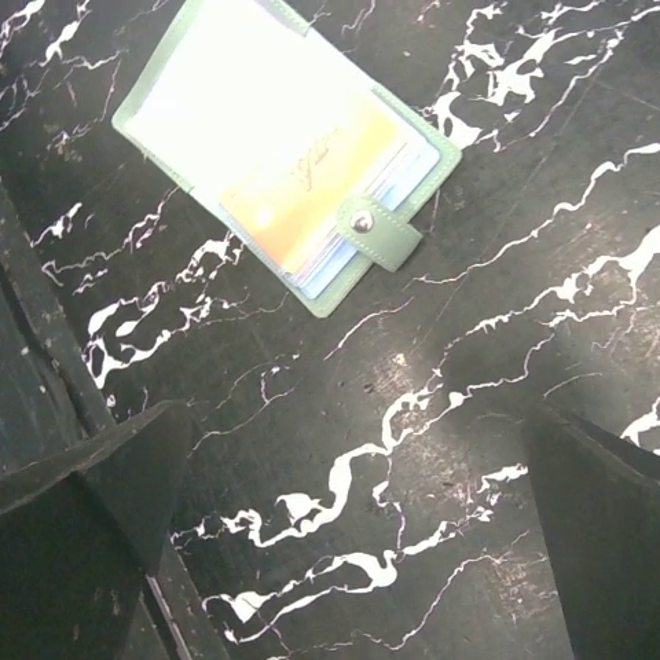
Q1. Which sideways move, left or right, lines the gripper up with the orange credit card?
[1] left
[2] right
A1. 1

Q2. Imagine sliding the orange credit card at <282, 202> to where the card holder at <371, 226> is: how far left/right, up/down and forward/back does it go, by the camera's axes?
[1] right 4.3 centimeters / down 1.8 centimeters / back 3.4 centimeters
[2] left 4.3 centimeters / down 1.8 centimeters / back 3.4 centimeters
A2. 1

